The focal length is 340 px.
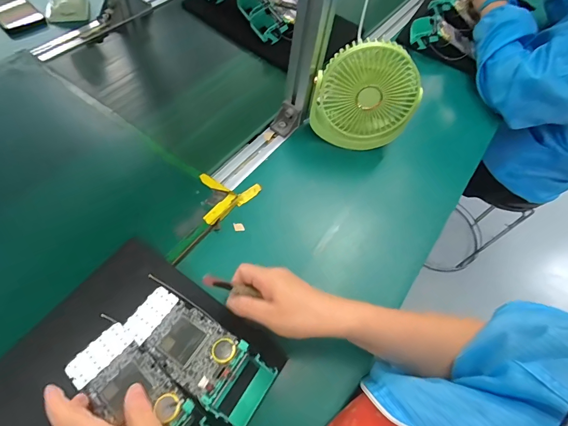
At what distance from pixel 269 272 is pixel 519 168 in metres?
0.76

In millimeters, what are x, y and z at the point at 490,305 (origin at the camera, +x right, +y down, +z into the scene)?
(952, 426, 1560)

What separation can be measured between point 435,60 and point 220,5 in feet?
1.64

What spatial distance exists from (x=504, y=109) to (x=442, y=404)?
0.65 meters

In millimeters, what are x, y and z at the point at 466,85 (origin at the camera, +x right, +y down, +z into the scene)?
(388, -271, 721)

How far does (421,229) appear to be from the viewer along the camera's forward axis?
58.9 centimetres

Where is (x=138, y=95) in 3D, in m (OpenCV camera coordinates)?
(-0.314, -0.254, 0.730)

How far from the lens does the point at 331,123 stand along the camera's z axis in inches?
22.24

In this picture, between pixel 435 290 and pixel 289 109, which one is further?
pixel 435 290

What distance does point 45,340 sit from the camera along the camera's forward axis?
0.36 meters

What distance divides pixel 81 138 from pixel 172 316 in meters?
0.44

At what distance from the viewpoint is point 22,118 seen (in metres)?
0.60

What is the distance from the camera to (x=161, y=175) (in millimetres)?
681

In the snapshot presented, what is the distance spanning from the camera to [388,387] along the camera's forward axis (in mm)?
318

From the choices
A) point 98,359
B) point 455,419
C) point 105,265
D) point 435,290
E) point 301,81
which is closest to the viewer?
point 455,419

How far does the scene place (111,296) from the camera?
0.40 meters

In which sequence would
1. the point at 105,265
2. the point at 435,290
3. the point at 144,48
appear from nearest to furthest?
the point at 105,265 < the point at 144,48 < the point at 435,290

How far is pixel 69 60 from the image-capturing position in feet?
2.03

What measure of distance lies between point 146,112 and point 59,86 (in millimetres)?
155

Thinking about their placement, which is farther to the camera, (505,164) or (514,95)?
(505,164)

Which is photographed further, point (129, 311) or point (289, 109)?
point (289, 109)

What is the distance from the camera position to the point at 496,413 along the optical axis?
0.25 metres

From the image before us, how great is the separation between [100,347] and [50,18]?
0.69 metres
